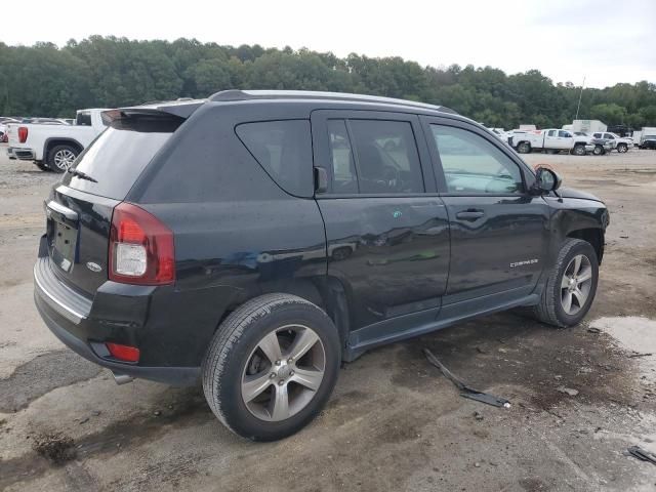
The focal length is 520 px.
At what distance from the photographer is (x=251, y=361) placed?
8.87 feet

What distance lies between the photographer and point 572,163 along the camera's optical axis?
2831 cm

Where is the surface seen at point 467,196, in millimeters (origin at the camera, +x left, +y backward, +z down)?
(-952, -3514, -338)

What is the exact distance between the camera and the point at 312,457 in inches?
105

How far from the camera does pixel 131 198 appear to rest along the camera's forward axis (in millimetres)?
2410

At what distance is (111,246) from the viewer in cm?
239

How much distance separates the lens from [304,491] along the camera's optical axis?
2.40 metres

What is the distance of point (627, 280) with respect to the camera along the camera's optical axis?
5973mm

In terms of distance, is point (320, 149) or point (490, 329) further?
point (490, 329)

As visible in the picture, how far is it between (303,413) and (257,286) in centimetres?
78

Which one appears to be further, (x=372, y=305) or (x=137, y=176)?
(x=372, y=305)

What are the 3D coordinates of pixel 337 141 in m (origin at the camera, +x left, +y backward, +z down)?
(-0.06, -3.00, -0.60)

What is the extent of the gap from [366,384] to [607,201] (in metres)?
11.5

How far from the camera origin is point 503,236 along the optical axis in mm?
3688

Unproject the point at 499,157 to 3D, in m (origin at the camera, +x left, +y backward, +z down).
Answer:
(-1.28, -3.85, -0.66)

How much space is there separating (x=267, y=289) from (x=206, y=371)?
0.50m

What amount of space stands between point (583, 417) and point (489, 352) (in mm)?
984

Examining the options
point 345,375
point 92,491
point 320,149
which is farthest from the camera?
point 345,375

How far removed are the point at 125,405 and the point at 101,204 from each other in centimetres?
133

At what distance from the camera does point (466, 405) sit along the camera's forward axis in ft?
10.5

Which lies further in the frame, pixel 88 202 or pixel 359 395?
pixel 359 395

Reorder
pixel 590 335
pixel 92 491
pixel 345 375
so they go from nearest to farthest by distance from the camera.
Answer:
pixel 92 491
pixel 345 375
pixel 590 335

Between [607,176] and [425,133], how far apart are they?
64.7ft
